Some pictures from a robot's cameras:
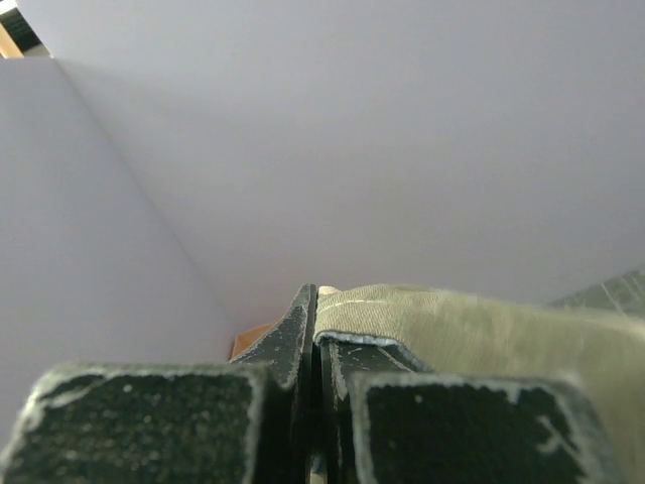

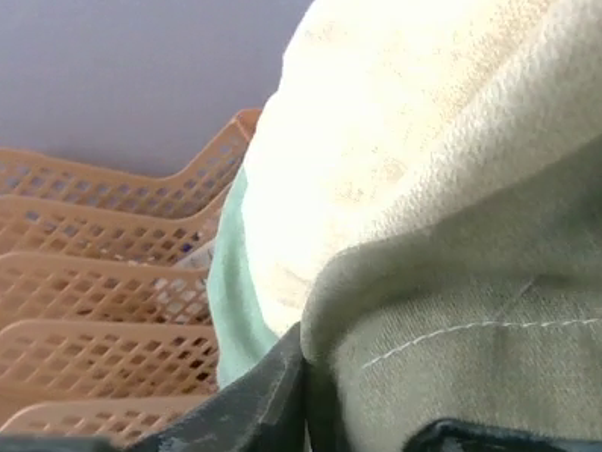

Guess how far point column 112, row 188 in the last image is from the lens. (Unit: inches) 28.0
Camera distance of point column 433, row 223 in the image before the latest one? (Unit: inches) 31.9
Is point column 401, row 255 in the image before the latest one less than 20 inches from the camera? No
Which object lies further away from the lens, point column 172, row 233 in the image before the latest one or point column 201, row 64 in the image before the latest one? point column 172, row 233 in the image before the latest one
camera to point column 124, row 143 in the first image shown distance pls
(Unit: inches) 27.5
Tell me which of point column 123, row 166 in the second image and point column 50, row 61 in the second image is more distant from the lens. point column 123, row 166 in the second image
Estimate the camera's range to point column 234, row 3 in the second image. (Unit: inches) 27.3
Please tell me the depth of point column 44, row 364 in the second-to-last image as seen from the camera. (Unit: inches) 16.3
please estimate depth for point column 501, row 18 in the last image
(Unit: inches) 4.5
